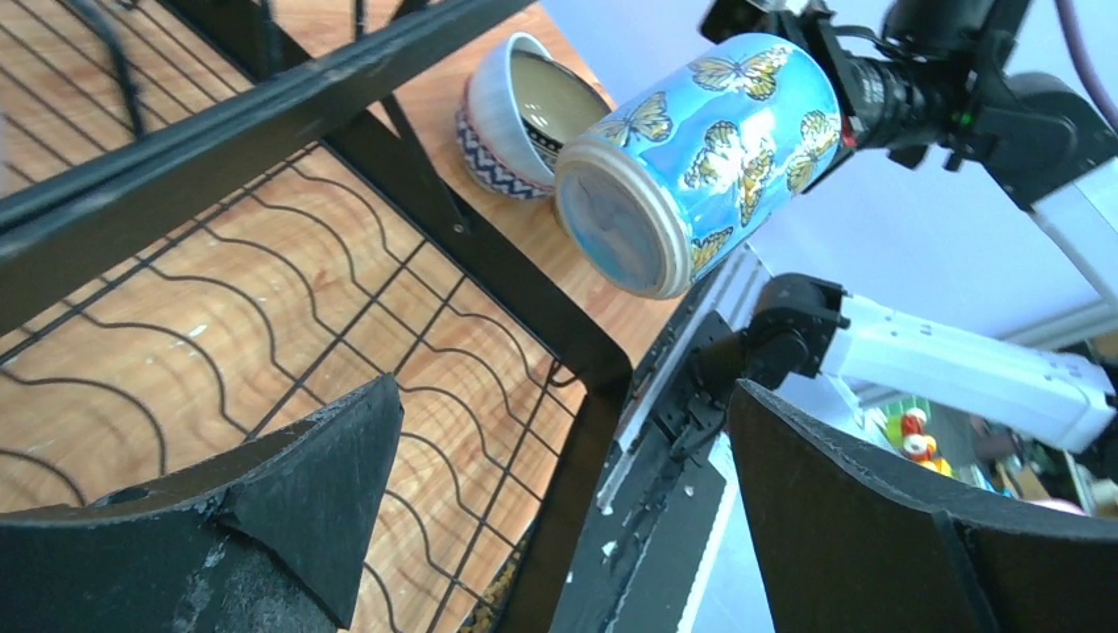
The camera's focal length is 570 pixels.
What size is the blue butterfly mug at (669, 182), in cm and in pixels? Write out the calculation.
Real size ≈ 13.6 cm
Edge pixels: (583, 250), (818, 67)
Size in pixels = √((818 − 583)² + (250 − 67)²) = 298 px
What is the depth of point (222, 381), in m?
0.287
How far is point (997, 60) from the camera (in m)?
0.336
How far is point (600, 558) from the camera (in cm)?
39.8
